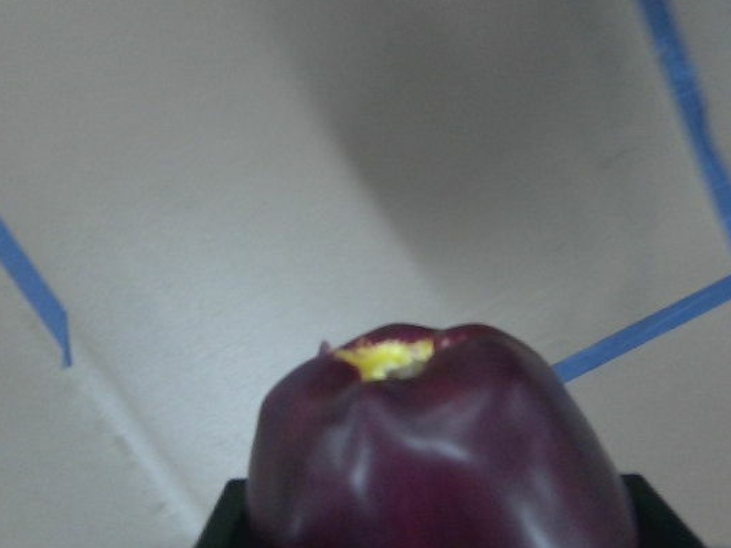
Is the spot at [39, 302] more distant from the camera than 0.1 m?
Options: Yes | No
Yes
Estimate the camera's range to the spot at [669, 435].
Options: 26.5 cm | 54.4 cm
26.5 cm
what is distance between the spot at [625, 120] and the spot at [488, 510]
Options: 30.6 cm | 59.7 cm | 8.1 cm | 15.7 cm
15.7 cm
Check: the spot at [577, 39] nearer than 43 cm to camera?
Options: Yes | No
Yes
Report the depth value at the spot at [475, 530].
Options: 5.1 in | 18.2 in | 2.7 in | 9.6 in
5.1 in
